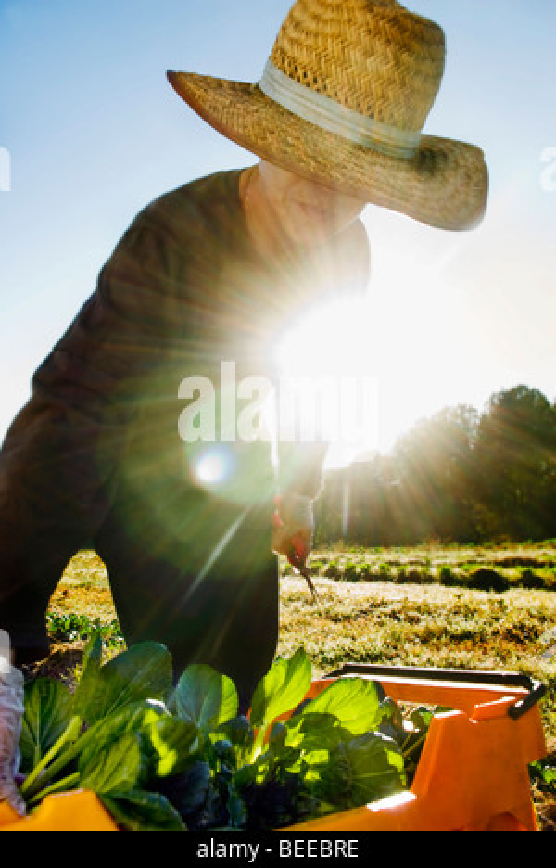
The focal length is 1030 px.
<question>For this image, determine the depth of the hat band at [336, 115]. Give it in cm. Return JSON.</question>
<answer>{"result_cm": 112.9}</answer>
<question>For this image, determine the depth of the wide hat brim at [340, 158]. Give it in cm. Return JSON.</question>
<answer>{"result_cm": 111.3}</answer>
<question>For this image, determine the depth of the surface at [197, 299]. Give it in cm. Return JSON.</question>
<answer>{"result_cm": 123.8}</answer>
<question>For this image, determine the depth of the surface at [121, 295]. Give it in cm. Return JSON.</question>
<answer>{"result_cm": 112.1}</answer>
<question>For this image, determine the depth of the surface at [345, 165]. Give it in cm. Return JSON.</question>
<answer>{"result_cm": 111.1}</answer>
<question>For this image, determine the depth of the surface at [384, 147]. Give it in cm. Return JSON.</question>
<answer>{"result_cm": 115.0}</answer>
